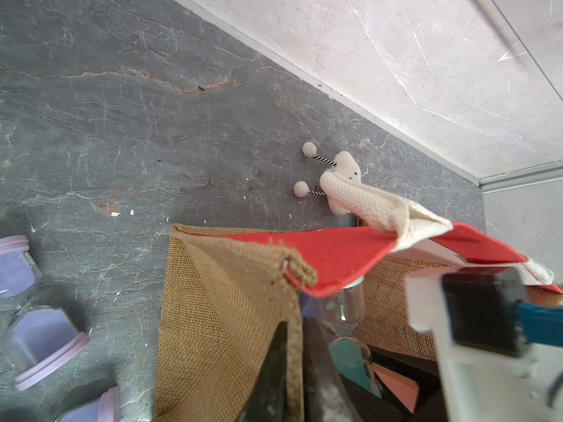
The range offset of the spot at pixel (406, 63) beyond the spot at pixel (30, 240) is 0.14 meters.
The range offset of the spot at pixel (291, 206) beyond the spot at pixel (27, 402) is 0.14 meters.
The range offset of the spot at pixel (514, 167) beyond the spot at pixel (24, 101) is 0.36 meters.
From the lens, the spot at pixel (555, 253) is about 0.54 meters away.
As the crow flies, the spot at pixel (24, 101) to the spot at pixel (555, 253) is 0.98 meters.
distance from the spot at pixel (406, 63) to the spot at pixel (27, 402) is roughly 0.57 meters
